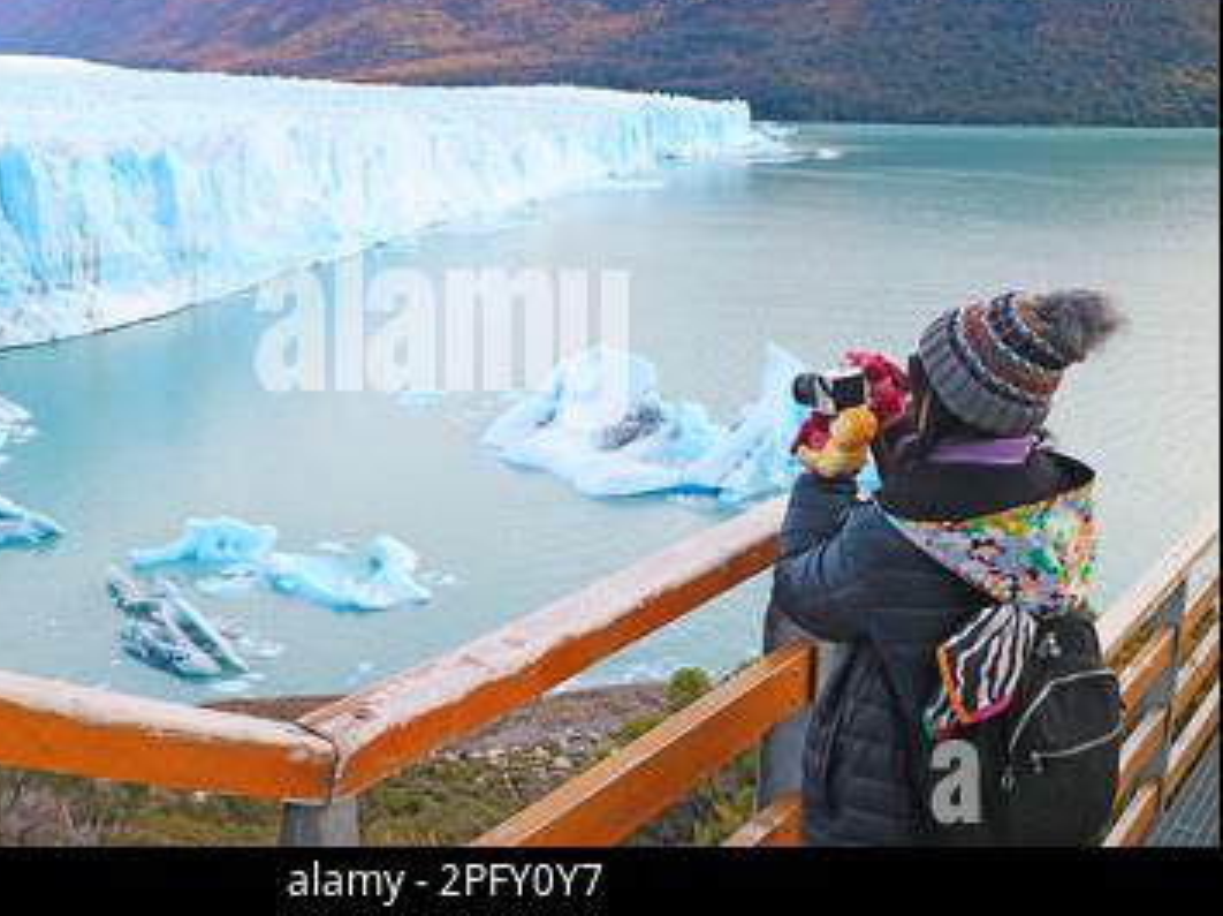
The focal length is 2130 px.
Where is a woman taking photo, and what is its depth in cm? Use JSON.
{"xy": [948, 568], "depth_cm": 330.4}
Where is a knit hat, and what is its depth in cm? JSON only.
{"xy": [1013, 354], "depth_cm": 323.3}
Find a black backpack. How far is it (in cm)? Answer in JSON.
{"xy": [1041, 751], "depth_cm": 334.9}
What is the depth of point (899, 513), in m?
3.301
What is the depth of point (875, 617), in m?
3.365
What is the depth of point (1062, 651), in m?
3.351
